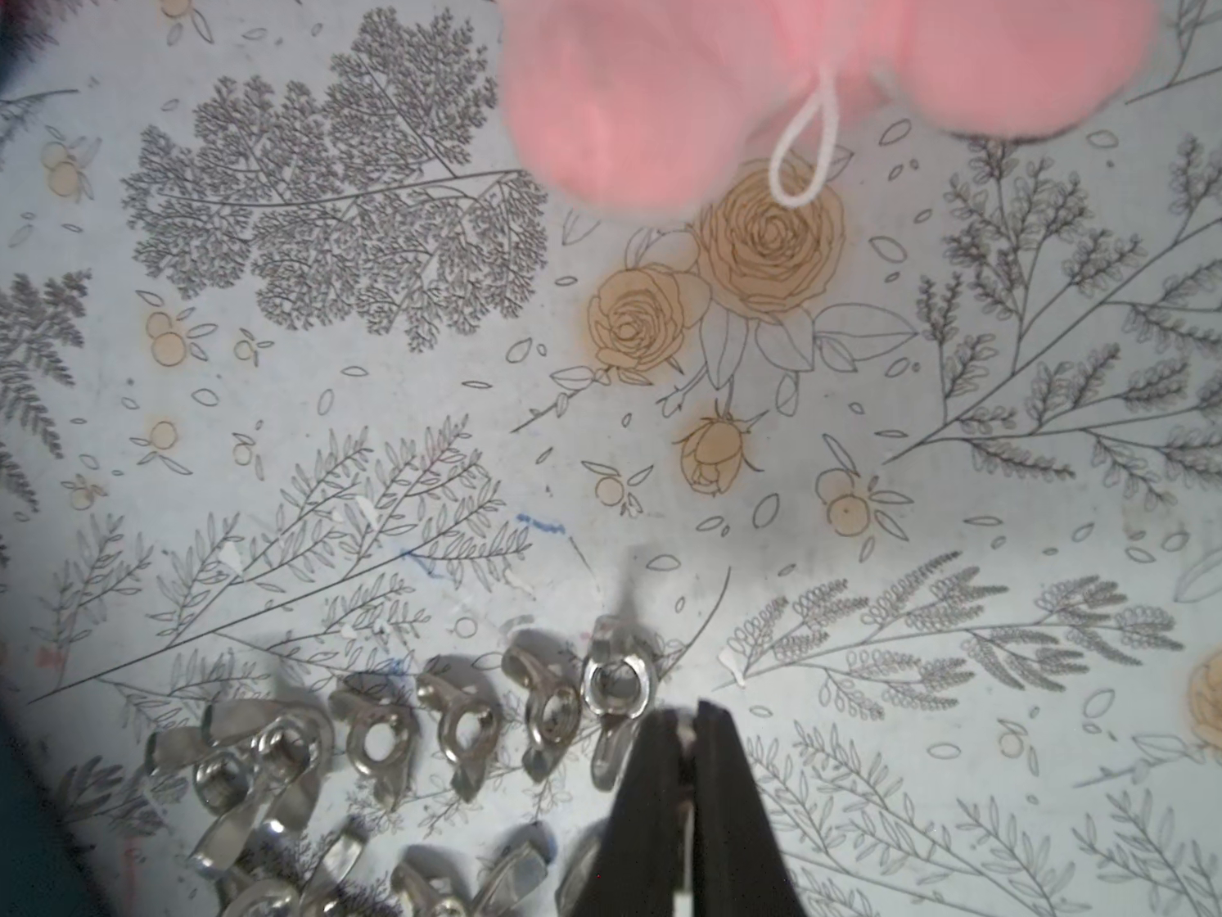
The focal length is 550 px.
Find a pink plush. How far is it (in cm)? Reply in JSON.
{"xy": [673, 42], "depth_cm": 6.7}
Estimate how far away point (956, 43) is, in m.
0.08
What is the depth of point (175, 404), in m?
0.17
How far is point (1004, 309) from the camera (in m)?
0.14
